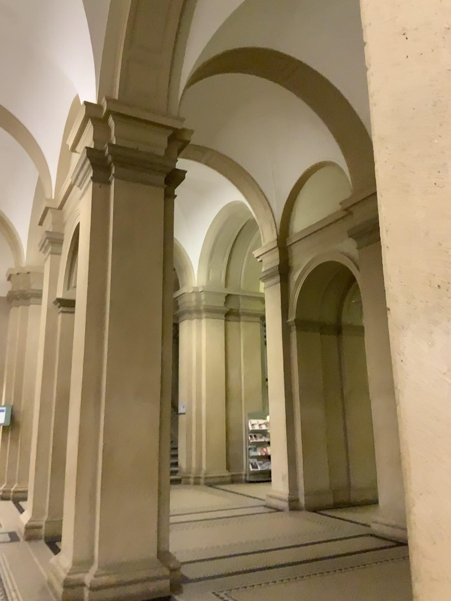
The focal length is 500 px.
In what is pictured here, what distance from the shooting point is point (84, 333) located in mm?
4891

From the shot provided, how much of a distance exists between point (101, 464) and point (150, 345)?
46.1 inches

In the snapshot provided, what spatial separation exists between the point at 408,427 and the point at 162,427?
3915 millimetres

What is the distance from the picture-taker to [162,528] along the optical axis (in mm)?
4762

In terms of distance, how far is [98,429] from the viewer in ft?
15.1

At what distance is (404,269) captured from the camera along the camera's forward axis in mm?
1337

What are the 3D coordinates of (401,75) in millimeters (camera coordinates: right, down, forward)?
(499, -617, 1410)

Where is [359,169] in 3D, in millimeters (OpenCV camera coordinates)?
(520, -482, 1929)

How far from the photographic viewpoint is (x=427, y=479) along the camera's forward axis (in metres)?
1.20

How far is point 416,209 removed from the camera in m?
1.31

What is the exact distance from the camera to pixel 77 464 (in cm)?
457

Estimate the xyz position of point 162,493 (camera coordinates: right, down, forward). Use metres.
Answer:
(-0.60, 1.92, 4.83)

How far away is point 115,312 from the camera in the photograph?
16.0 ft

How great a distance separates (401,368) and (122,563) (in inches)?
158

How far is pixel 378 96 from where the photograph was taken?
149 centimetres

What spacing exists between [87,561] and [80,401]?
1.37 metres
